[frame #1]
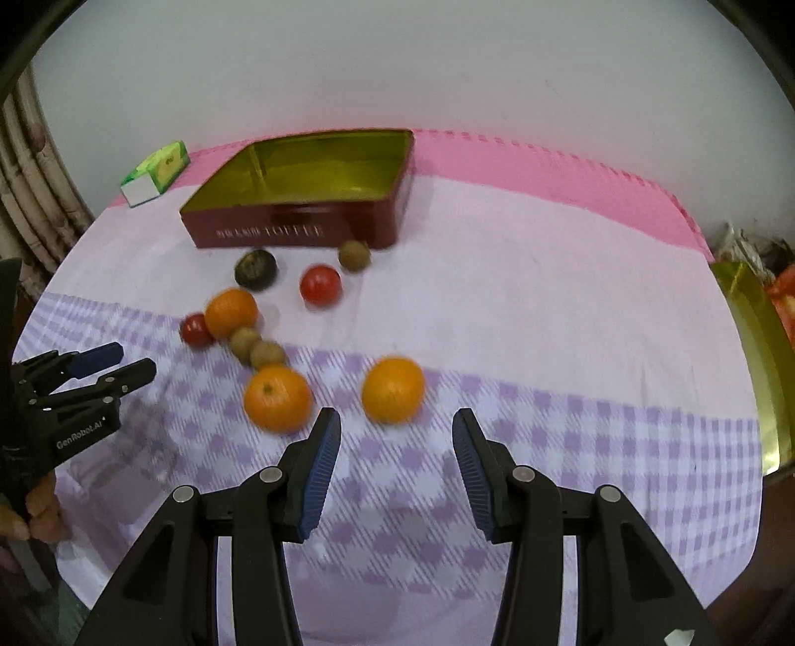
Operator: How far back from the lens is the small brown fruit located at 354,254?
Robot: The small brown fruit located at 354,254 is at a depth of 0.234 m.
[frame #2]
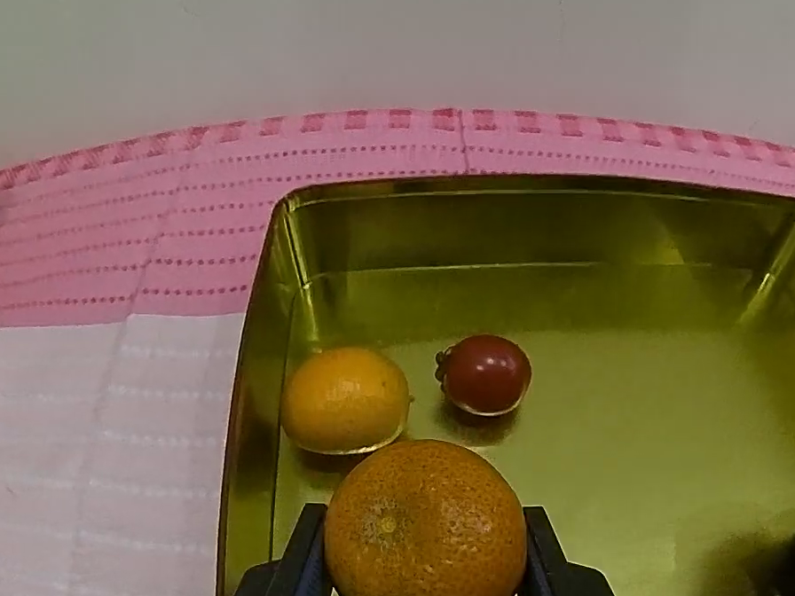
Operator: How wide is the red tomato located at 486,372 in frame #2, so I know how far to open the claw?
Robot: The span of the red tomato located at 486,372 in frame #2 from edge to edge is 0.031 m.
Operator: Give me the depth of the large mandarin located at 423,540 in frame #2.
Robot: In camera coordinates, the large mandarin located at 423,540 in frame #2 has a depth of 0.093 m.
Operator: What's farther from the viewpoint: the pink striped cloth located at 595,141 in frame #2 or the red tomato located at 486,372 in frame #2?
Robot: Between the pink striped cloth located at 595,141 in frame #2 and the red tomato located at 486,372 in frame #2, the more distant from the lens is the pink striped cloth.
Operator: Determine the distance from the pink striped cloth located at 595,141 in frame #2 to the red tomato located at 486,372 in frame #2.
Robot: From the pink striped cloth located at 595,141 in frame #2 to the red tomato located at 486,372 in frame #2 it is 0.195 m.
